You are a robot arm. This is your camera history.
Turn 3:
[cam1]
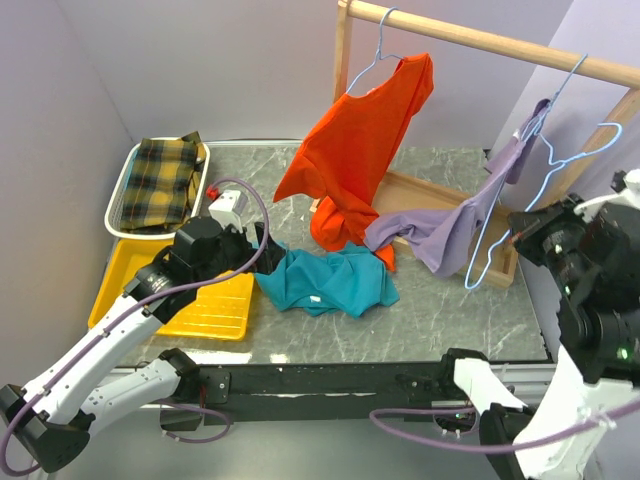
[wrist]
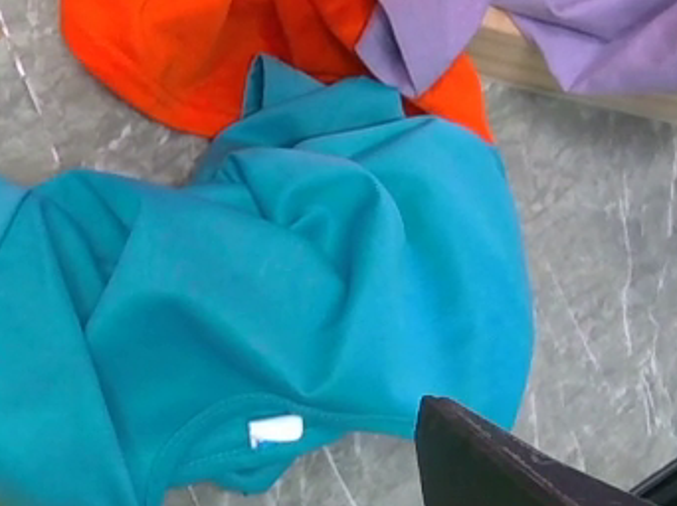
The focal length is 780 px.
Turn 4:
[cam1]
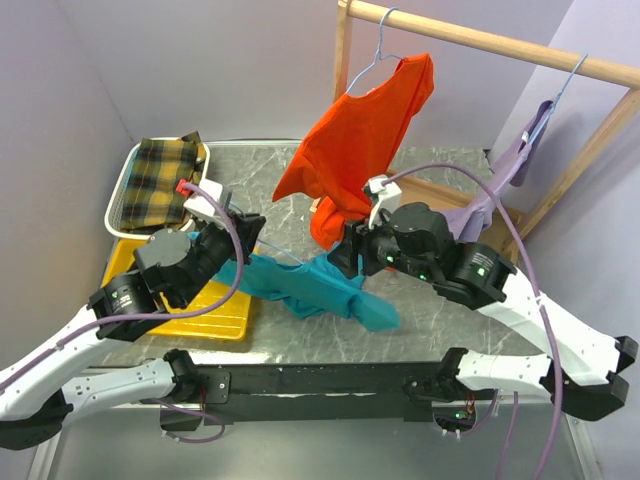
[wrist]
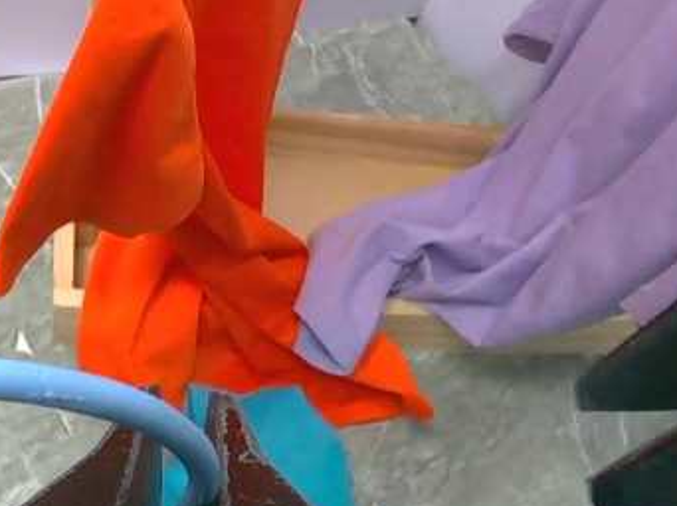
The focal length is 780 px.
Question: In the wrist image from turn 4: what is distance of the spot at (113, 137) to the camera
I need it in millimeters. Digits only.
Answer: 307

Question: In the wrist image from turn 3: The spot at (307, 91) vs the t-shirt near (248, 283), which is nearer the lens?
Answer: t-shirt near (248, 283)

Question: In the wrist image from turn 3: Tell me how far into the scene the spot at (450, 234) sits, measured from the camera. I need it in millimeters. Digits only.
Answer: 386

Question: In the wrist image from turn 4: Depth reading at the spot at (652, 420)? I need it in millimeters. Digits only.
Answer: 694

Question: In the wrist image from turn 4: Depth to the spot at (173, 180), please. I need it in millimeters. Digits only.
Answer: 338

